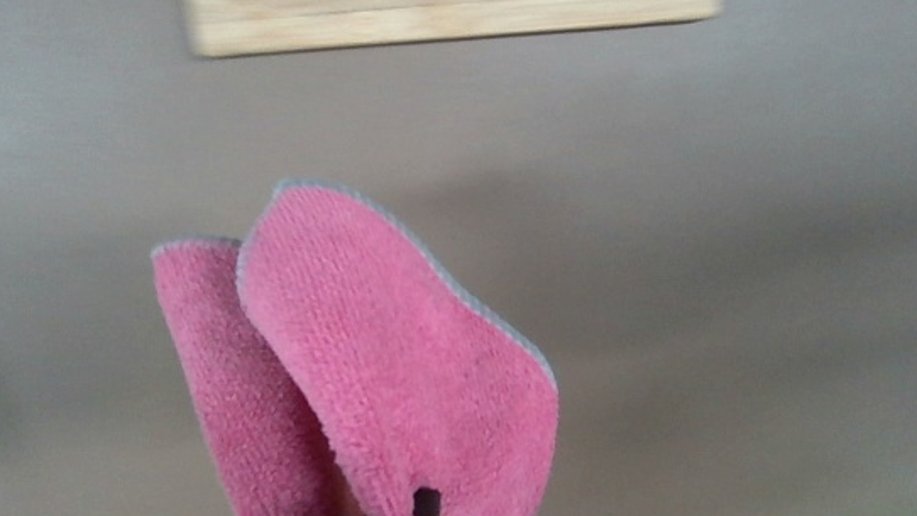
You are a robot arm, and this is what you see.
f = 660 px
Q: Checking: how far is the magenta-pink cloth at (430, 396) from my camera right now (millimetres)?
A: About 169 mm
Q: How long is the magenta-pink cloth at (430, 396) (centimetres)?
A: About 11.0 cm
